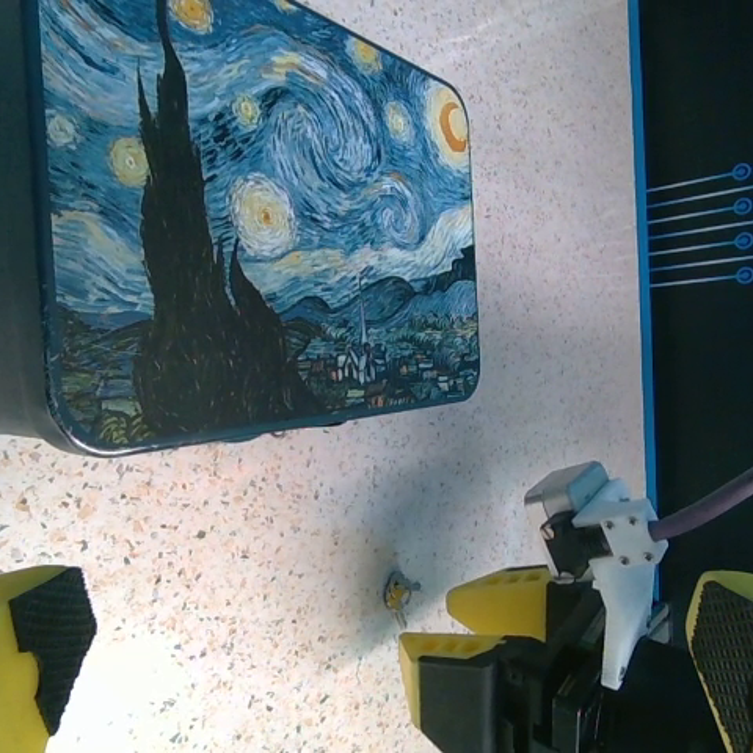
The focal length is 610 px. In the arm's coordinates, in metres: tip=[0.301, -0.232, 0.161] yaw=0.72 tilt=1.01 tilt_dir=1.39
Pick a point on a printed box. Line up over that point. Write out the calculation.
Printed box: pixel (234, 220)
Where the gripper would land: (10, 510)
Offset right in the picture ≈ 0.025 m
Offset up in the picture ≈ 0.082 m
Picture right, in the arm's axes = (cos(yaw), sin(yaw)) = (cos(0.72), sin(0.72)) = (0.752, 0.659)
Picture up, in the arm's axes = (-sin(yaw), cos(yaw)) = (-0.659, 0.752)
Move = offset right · picture right + offset up · picture up = 0.025 · (0.752, 0.659) + 0.082 · (-0.659, 0.752) = (-0.035, 0.078) m
Target = tip + move = (0.301, -0.232) + (-0.035, 0.078) = (0.266, -0.154) m
Length of the move = √((-0.035)² + 0.078²) = 0.085 m
Lined up already (within 0.02 m)? 0.085 ≥ 0.02, so no
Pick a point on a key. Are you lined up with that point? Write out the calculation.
Key: pixel (397, 590)
Where the gripper would land: (10, 510)
Offset right in the picture ≈ 0.190 m
Offset up in the picture ≈ -0.062 m
Picture right, in the arm's axes = (cos(yaw), sin(yaw)) = (cos(0.72), sin(0.72)) = (0.752, 0.659)
Picture up, in the arm's axes = (-sin(yaw), cos(yaw)) = (-0.659, 0.752)
Move = offset right · picture right + offset up · picture up = 0.190 · (0.752, 0.659) + (-0.062) · (-0.659, 0.752) = (0.184, 0.079) m
Target = tip + move = (0.301, -0.232) + (0.184, 0.079) = (0.485, -0.153) m
Length of the move = √(0.184² + 0.079²) = 0.200 m
Lined up (within 0.02 m)? 0.200 ≥ 0.02, so no
